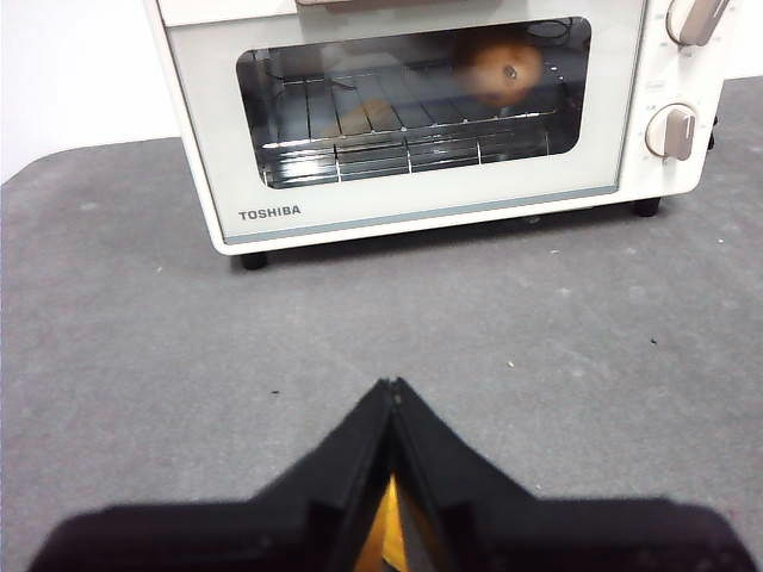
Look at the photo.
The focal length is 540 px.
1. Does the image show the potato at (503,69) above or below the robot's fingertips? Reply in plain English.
The potato at (503,69) appears above the robot's fingertips in the image.
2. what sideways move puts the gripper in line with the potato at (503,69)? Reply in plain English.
My estimate is 7.1 cm right.
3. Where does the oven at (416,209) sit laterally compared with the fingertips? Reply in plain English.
My estimate is 1.8 cm right.
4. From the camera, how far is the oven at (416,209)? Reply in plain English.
Estimated at 39.5 cm.
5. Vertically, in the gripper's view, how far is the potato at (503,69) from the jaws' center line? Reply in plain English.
Move 7.9 cm up.
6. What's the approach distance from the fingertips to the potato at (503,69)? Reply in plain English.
Around 27.0 cm forward.
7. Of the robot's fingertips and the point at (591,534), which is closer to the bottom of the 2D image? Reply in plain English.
The point at (591,534) is nearer the bottom of the 2D image than the robot's fingertips.
